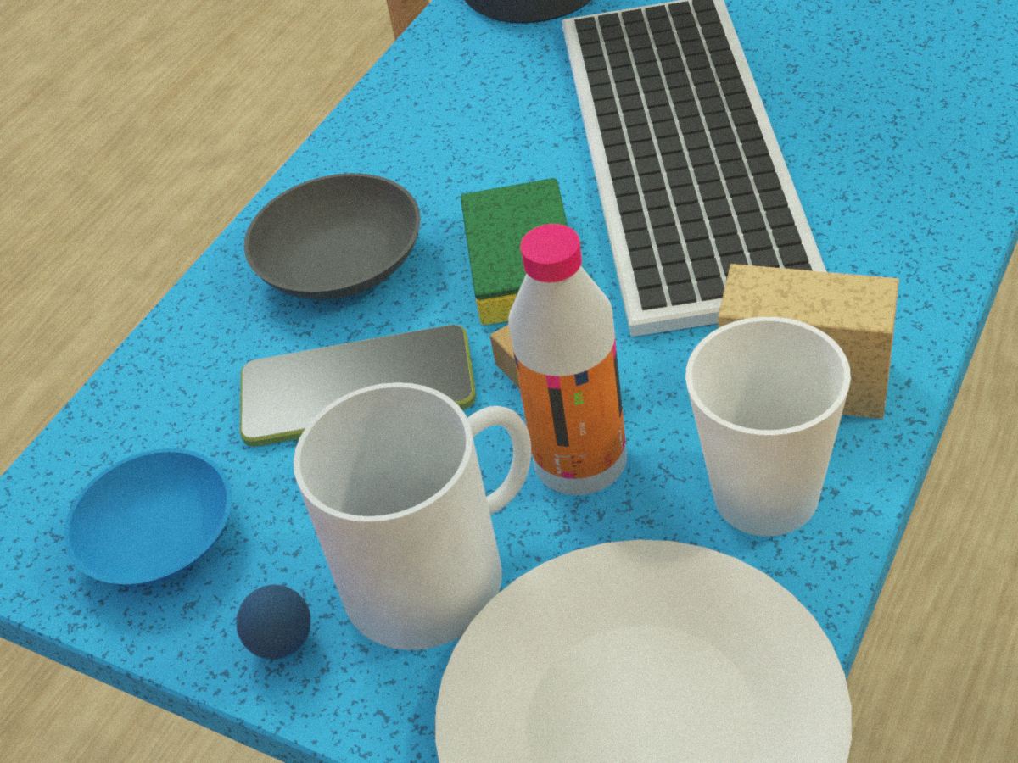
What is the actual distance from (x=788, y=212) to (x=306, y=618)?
1.380ft

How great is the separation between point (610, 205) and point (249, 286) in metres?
0.256

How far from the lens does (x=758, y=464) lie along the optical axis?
716mm

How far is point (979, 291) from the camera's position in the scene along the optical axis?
2.892 ft

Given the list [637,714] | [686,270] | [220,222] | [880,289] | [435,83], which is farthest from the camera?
[220,222]

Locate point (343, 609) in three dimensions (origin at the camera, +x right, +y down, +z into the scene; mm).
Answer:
(-92, 127, 777)

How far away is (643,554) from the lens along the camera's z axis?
0.754m

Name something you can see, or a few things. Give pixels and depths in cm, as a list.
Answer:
- bowl [148, 516]: 83.6 cm
- mug [426, 545]: 69.1 cm

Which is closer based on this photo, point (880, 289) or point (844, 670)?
point (844, 670)

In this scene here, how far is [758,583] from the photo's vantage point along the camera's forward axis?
0.731 m

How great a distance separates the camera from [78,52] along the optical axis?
2743mm

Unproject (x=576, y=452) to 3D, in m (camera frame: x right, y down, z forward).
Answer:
(0.038, 0.040, 0.783)

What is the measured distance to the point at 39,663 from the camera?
5.771 ft

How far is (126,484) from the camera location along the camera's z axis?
84.4cm

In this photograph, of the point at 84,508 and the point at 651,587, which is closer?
the point at 651,587

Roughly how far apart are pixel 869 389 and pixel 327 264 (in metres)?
0.383

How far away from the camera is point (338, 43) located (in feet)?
8.688

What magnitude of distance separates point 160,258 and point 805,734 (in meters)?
1.791
